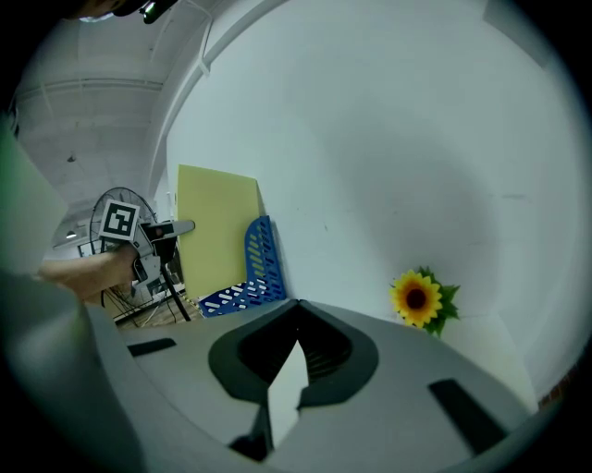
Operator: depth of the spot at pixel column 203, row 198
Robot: roughly 29.9 cm
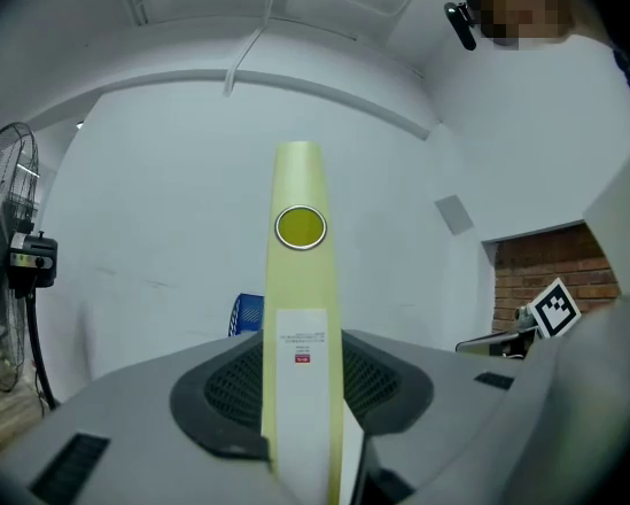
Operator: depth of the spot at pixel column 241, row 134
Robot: roughly 60.3 cm
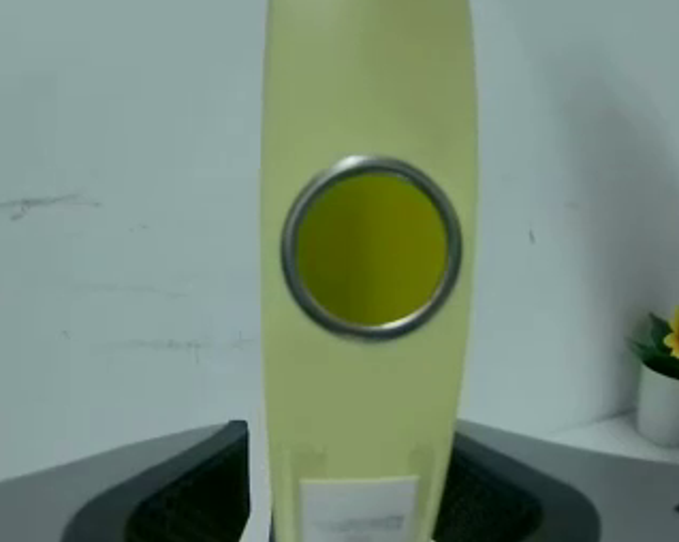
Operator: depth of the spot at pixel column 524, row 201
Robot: roughly 32.3 cm
